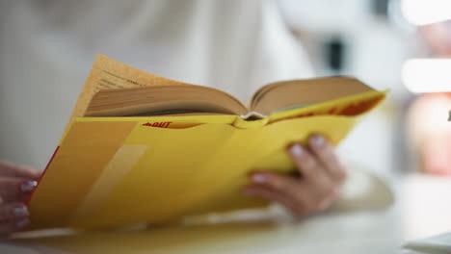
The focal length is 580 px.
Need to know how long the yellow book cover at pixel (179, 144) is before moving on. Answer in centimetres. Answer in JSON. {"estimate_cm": 26.0}
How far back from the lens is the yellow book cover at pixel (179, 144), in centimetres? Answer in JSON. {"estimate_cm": 41.5}
